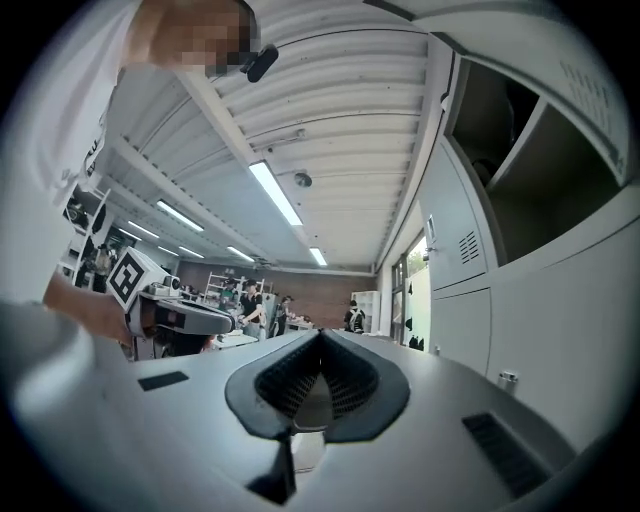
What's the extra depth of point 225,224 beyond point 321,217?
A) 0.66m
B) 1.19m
A) 0.66m

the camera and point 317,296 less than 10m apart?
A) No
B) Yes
B) Yes

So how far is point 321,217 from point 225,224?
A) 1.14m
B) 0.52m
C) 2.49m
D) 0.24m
C) 2.49m

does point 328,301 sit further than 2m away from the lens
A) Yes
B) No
A) Yes

